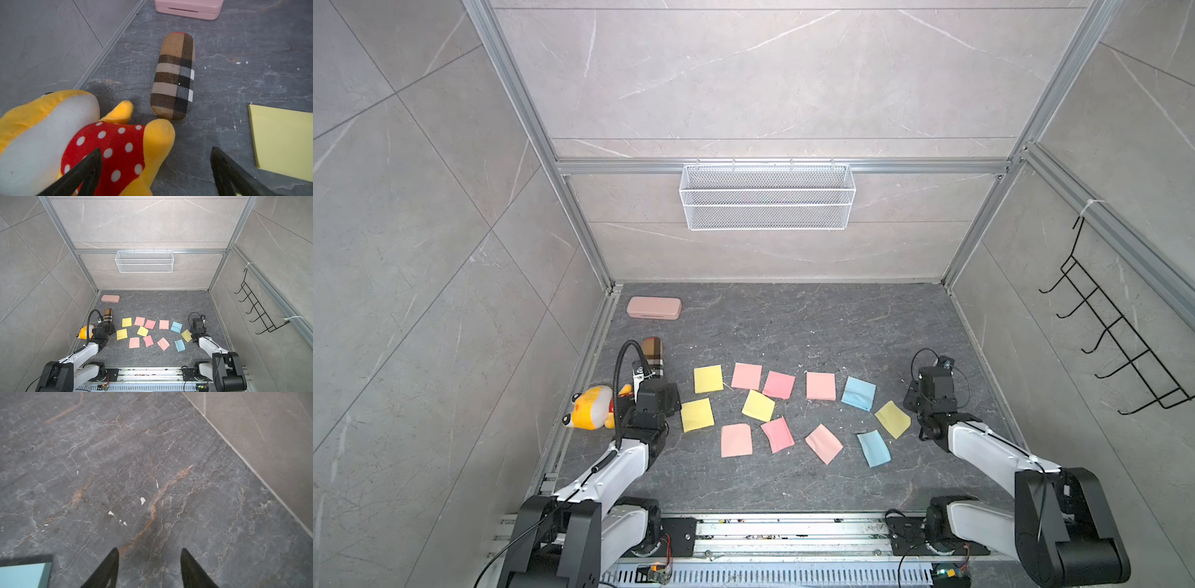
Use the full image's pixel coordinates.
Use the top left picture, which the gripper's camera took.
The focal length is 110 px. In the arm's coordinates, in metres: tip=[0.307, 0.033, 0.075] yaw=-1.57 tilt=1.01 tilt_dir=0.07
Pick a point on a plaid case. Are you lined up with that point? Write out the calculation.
Plaid case: at (174, 76)
Going straight down, the gripper lands at: (157, 155)
Error right in the picture: about 0.025 m
Error up in the picture: about 0.095 m
Picture right, in the arm's axes = (cos(yaw), sin(yaw)) = (cos(-1.57), sin(-1.57)) = (0.001, -1.000)
Picture up, in the arm's axes = (-sin(yaw), cos(yaw)) = (1.000, 0.001)
Move = error right * picture right + error up * picture up = 0.025 * (0.001, -1.000) + 0.095 * (1.000, 0.001) = (0.095, -0.025) m
Goal = tip + move = (0.307, 0.033) + (0.095, -0.025) = (0.402, 0.008) m
Distance to move = sqrt(0.095^2 + (-0.025)^2) = 0.098 m
Lined up (within 0.02 m)? 0.098 >= 0.02, so no
